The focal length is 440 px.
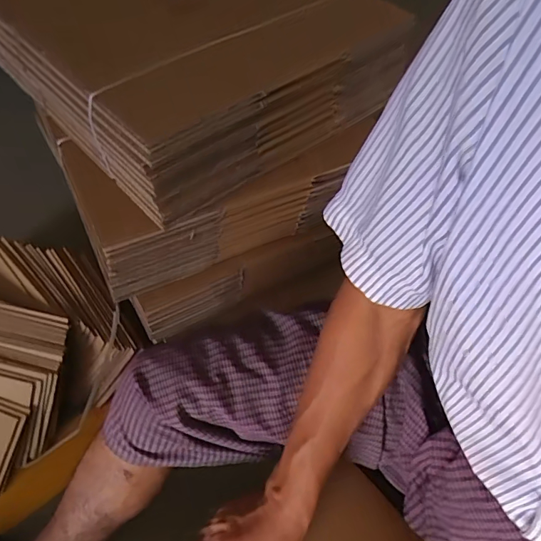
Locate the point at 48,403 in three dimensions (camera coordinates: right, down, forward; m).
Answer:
(-0.375, 0.226, 0.719)

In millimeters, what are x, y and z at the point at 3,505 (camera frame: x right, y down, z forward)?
(-443, 389, 692)

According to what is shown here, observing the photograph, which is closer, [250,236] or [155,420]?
[155,420]

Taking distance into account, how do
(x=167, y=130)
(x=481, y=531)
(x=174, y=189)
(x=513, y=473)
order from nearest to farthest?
(x=513, y=473)
(x=481, y=531)
(x=174, y=189)
(x=167, y=130)

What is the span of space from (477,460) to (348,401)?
0.108 m

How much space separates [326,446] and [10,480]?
0.608m

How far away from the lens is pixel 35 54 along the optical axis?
560 millimetres

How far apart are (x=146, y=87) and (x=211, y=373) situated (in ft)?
1.235

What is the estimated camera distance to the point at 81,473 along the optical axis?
530 mm

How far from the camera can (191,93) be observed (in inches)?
25.58

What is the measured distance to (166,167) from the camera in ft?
1.643

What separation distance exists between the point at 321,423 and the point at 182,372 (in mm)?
158

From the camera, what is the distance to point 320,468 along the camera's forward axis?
39.1 centimetres

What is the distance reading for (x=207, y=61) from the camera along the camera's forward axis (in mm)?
598

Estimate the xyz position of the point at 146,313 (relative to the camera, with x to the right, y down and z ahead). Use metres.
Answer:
(-0.187, 0.066, 0.649)

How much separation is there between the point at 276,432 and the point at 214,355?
0.104m

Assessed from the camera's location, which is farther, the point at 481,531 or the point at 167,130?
the point at 167,130

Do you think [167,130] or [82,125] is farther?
[167,130]

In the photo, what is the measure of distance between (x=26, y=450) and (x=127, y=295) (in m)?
0.339

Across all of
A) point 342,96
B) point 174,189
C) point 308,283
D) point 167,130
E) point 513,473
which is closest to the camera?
point 513,473

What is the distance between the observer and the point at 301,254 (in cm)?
75.6

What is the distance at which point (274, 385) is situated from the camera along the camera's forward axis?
0.451m

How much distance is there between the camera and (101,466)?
511 mm
